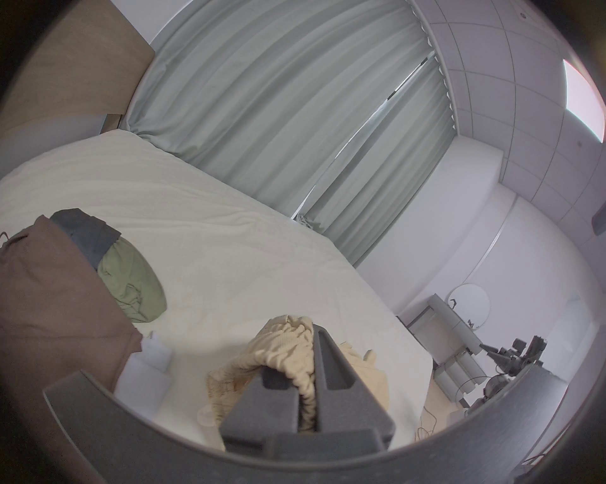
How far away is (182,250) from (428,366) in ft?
4.060

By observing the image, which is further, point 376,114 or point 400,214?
point 400,214

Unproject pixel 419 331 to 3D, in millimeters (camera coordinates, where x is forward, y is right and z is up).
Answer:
(1905, 1729, -1310)

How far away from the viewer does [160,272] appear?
9.86 inches

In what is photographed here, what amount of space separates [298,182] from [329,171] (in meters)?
0.291

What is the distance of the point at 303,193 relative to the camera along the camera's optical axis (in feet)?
4.371

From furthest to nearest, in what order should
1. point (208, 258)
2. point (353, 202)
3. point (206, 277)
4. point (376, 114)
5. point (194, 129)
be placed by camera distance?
1. point (353, 202)
2. point (376, 114)
3. point (194, 129)
4. point (208, 258)
5. point (206, 277)

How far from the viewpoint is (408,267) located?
192.2 cm

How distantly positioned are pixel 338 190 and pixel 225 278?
1.286 meters

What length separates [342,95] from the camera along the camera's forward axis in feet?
3.054

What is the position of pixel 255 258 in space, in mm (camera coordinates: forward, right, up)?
(532, -156, -53)

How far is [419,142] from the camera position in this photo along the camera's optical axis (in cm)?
143.6

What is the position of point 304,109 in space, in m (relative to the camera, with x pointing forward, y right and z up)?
(0.914, 0.012, 0.899)

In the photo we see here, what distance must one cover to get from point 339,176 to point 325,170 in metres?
0.170

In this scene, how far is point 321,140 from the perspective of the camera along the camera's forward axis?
110.1 centimetres

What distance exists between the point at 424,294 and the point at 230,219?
7.964 feet

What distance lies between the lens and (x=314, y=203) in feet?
4.766

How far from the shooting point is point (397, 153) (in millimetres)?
1428

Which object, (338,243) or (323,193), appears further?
(338,243)

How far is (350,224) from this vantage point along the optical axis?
183.4 cm

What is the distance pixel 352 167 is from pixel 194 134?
1.225 metres

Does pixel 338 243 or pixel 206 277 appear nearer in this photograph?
pixel 206 277

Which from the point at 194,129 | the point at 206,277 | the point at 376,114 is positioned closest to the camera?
the point at 206,277
